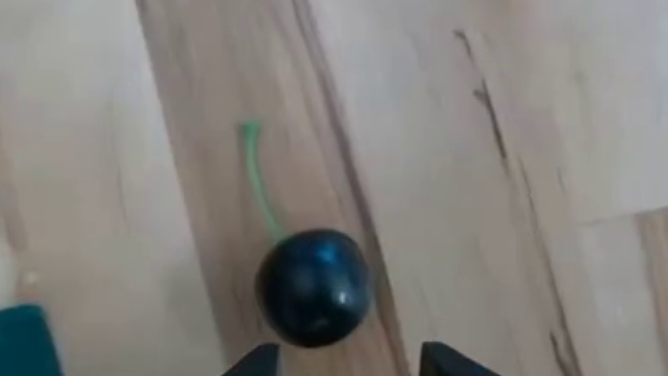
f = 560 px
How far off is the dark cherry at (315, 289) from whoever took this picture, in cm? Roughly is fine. Roughly 12 cm.
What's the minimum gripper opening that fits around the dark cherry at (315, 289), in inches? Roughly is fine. Roughly 1 in.
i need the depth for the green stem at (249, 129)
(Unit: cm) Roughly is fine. Roughly 13 cm.
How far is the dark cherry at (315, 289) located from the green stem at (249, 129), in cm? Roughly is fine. Roughly 4 cm.
